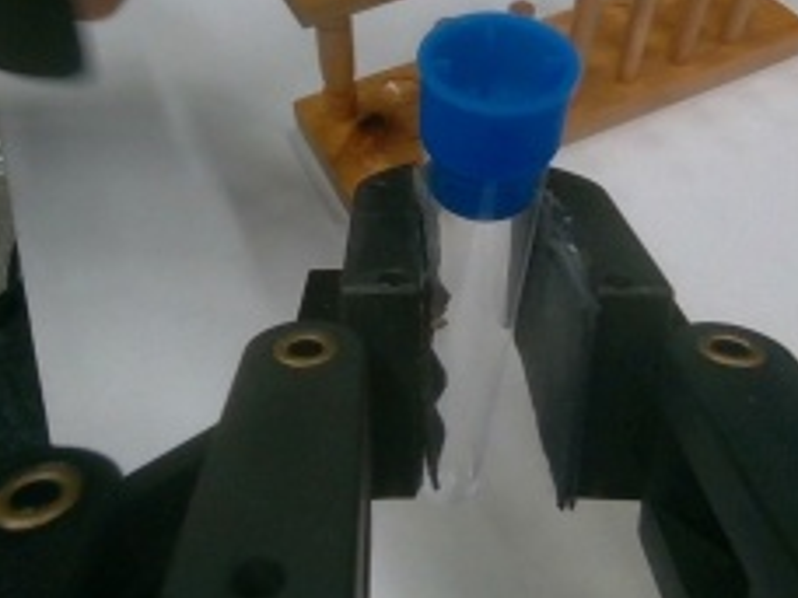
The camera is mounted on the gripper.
I'm about to grab the blue cap at pixel column 498, row 61. How wide is it? Reply in plain English.
Answer:
The blue cap at pixel column 498, row 61 has a width of 0.5 in.
How long does the blue cap at pixel column 498, row 61 measure from end to end? Reply in plain English.
Answer:
At full length, the blue cap at pixel column 498, row 61 measures close to 0.7 in.
Tell which is farther away: the wooden tube rack at pixel column 715, row 26 or the blue cap at pixel column 498, row 61. Reply in plain English.
Answer:
Out of the wooden tube rack at pixel column 715, row 26 and the blue cap at pixel column 498, row 61, the one further from the camera is the wooden tube rack.
